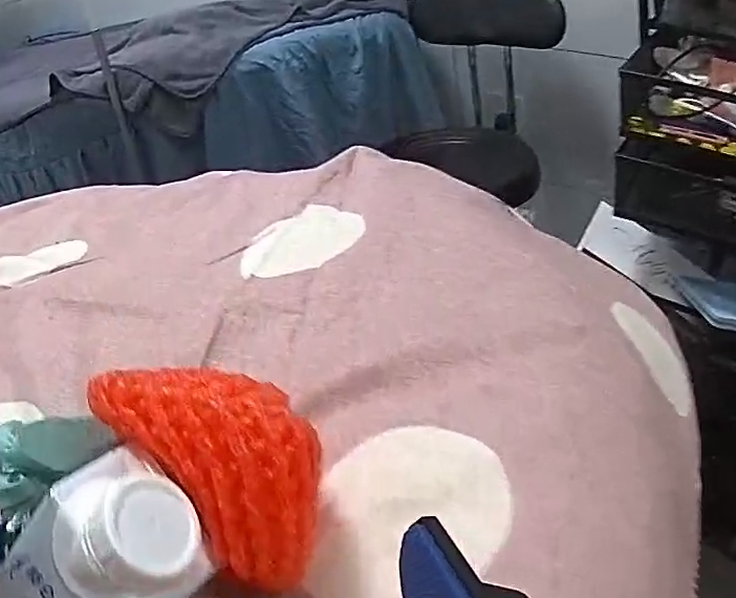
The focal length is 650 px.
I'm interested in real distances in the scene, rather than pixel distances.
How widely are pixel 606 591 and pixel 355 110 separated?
990 millimetres

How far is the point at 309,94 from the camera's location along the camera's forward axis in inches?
38.53

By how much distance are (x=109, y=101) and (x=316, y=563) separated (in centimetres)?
89.9

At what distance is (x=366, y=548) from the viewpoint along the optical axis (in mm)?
186

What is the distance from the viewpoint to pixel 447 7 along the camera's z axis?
1160 millimetres

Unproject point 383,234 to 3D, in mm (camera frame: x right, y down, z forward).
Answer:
(8, -32, 320)

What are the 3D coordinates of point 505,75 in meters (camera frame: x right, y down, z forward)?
(0.291, -0.439, 1.214)

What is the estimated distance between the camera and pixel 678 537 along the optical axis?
21.6cm

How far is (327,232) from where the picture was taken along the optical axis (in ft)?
1.074

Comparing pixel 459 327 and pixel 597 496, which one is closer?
pixel 597 496

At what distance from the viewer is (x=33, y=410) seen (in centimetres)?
26.7

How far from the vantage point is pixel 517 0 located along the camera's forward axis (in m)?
1.078

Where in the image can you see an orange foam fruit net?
[224, 484]

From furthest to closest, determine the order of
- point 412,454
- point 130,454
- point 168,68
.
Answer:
point 168,68
point 412,454
point 130,454

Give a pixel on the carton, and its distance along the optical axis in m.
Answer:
[109,557], 0.128 m

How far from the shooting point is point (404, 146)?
3.841 ft

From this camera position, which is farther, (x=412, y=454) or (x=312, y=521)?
(x=412, y=454)

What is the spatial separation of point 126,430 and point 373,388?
0.100 meters

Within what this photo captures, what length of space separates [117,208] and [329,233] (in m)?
0.201
